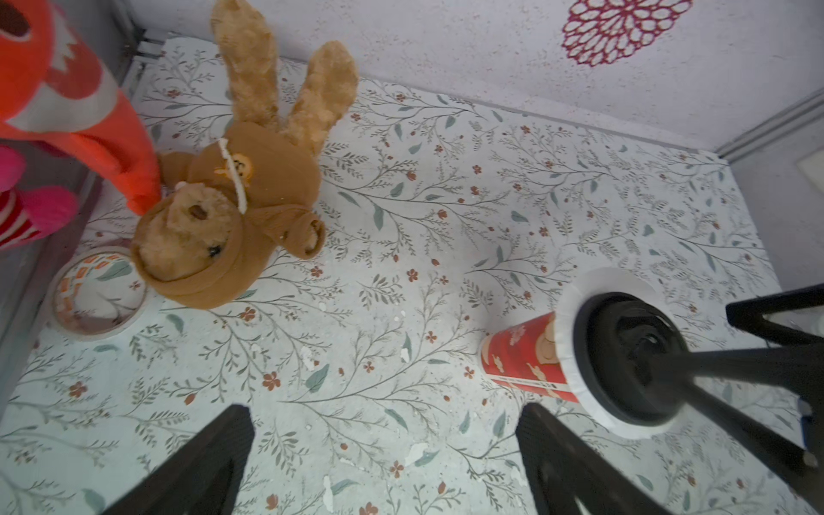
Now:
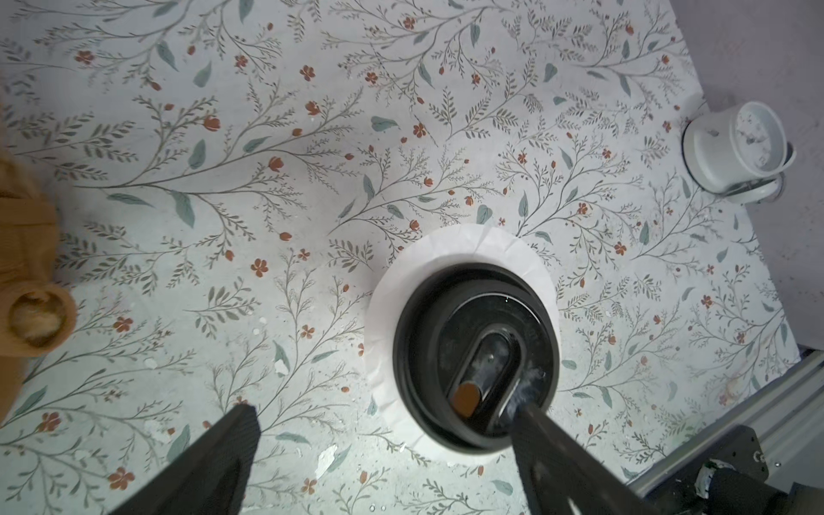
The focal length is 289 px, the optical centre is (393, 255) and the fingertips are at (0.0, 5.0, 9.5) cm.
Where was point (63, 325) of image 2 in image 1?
[315, 247]
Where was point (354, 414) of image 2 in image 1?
[448, 424]
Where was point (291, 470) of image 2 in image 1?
[387, 445]
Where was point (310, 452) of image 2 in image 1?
[406, 438]
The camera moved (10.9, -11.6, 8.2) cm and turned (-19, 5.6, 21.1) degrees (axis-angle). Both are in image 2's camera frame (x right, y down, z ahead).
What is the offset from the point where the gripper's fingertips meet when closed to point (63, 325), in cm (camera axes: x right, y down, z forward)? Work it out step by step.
In image 1: (315, 247)
Lens distortion: small
Corrected for the turn = (315, 247) rotated by (19, -5.6, -21.1) degrees = (264, 185)
Shift in x = 264 − 63 = 201 px
Pixels from centre = 264 − 393 = -129 px
Depth = (focal length × move right − pixels from centre × move ahead) ÷ shift = (289 × 10.9 − (-129) × 8.2) ÷ 201 = (3150.1 − (-1057.8)) ÷ 201 = 4207.9 ÷ 201 = 20.9 cm
Right of the camera ≈ -24.0 cm
Down from the camera ≈ 4.8 cm
Offset = (right, down, depth) − fingertips = (-24.0, 4.8, 20.9) − (0.0, 5.0, 9.5) = (-24.0, -0.2, 11.4) cm
Between the fingers? no
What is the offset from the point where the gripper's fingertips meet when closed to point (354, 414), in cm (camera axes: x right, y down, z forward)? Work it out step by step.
In image 1: (448, 424)
Lens distortion: small
Corrected for the turn = (448, 424) rotated by (19, -5.6, -21.1) degrees = (449, 291)
Shift in y = 291 − 414 = -123 px
Pixels from centre = 291 − 255 = 36 px
Depth = (focal length × move down − pixels from centre × move ahead) ÷ shift = (289 × (-11.6) − 36 × 8.2) ÷ (-123) = (-3352.4 − 295.2) ÷ (-123) = -3647.6 ÷ (-123) = 29.7 cm
Right of the camera ≈ -3.9 cm
Down from the camera ≈ 15.4 cm
Offset = (right, down, depth) − fingertips = (-3.9, 15.4, 29.7) − (0.0, 5.0, 9.5) = (-3.9, 10.4, 20.2) cm
Between the fingers? no
